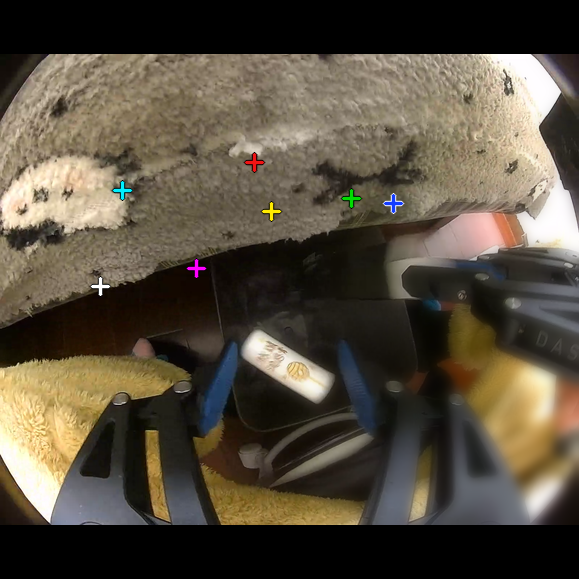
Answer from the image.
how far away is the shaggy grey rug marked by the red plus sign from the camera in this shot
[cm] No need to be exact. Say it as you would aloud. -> Nine centimetres
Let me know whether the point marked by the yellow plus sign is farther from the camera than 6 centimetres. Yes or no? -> Yes
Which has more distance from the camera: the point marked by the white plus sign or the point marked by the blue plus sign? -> The point marked by the blue plus sign
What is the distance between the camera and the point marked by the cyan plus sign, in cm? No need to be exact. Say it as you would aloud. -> Seven centimetres
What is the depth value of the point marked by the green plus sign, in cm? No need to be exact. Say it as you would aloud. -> Fifteen centimetres
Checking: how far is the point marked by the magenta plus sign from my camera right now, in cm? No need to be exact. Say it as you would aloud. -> Forty-one centimetres
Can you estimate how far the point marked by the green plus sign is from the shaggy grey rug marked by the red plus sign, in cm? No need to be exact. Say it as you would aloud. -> Eight centimetres
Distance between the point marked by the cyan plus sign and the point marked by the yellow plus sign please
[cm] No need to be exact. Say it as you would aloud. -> Nine centimetres
